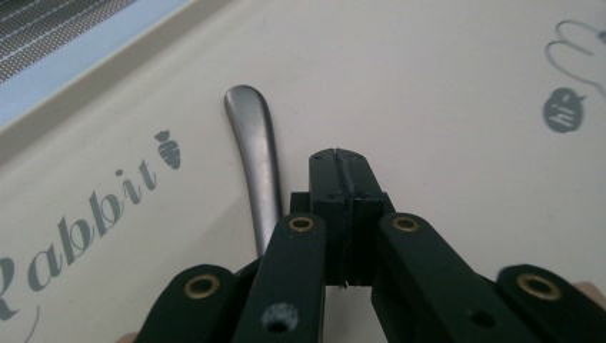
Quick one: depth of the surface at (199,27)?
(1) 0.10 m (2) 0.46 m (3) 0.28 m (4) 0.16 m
(4) 0.16 m
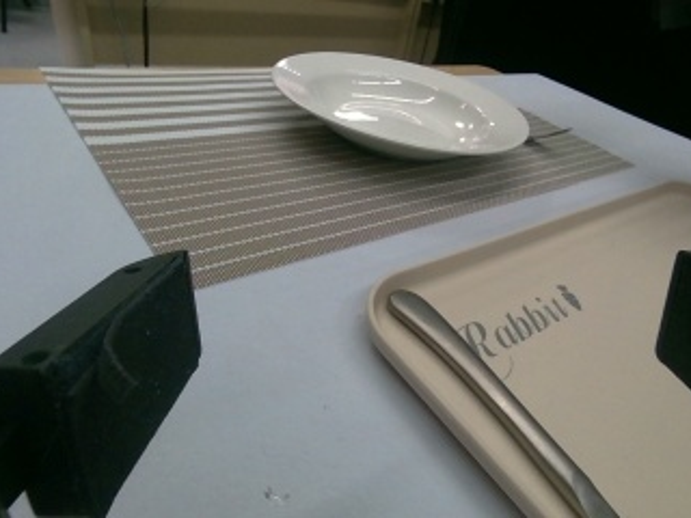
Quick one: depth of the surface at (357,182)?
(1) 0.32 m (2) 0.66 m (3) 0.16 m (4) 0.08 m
(1) 0.32 m
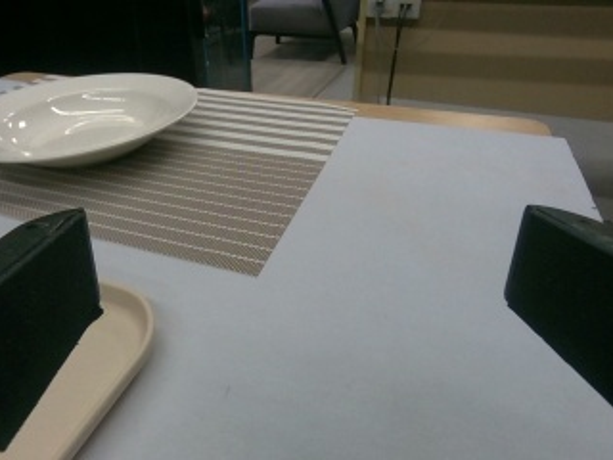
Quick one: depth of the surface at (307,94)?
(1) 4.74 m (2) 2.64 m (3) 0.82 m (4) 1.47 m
(2) 2.64 m
